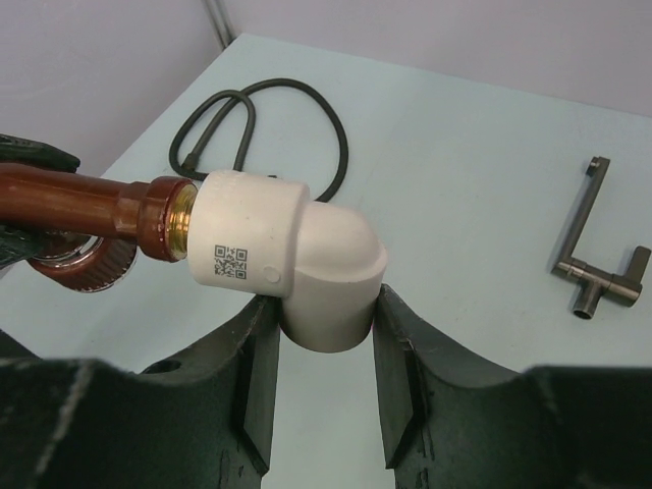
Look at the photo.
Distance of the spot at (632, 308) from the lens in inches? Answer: 17.5 in
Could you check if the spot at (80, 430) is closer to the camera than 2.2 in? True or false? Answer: True
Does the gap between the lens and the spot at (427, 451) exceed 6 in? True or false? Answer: False
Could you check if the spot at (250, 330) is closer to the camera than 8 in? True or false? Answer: True
